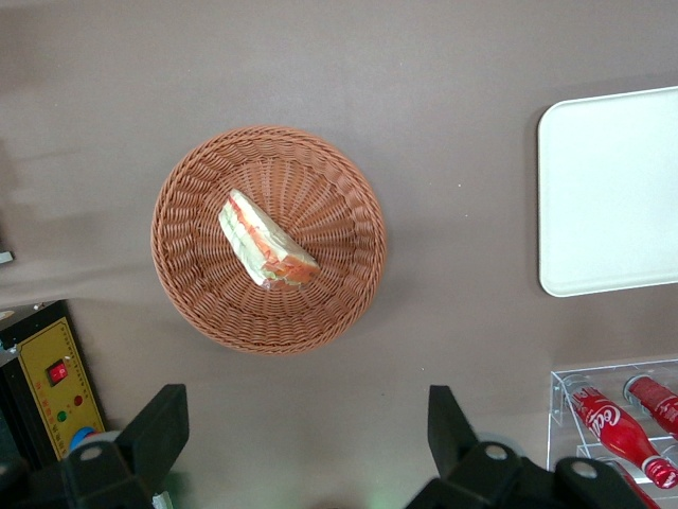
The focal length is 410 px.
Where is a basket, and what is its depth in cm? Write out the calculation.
Pixel: (191, 276)
Opposite edges: (152, 240), (386, 240)
Size in the image = 386 − 152 = 234 px
Physical size ≈ 29.2 cm
Distance from the camera = focal length × physical size ÷ size in the image = 410 × 29.2 ÷ 234 = 51.2 cm
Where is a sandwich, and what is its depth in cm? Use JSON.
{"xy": [264, 242], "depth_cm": 45.8}
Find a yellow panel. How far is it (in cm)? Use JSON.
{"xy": [52, 383], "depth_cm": 52.6}
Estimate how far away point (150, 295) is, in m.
0.585
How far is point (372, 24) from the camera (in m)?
0.506
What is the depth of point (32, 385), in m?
0.494
